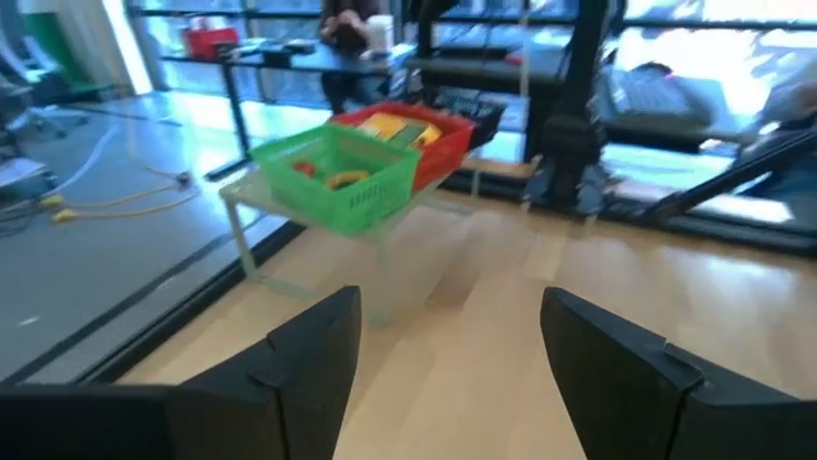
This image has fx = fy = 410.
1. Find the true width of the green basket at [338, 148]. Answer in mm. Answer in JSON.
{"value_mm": 174}
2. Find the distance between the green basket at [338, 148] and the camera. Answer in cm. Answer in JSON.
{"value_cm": 49.2}
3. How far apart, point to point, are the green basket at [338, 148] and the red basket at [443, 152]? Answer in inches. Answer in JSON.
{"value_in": 4.9}
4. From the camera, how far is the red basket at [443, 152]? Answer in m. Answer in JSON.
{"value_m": 0.472}
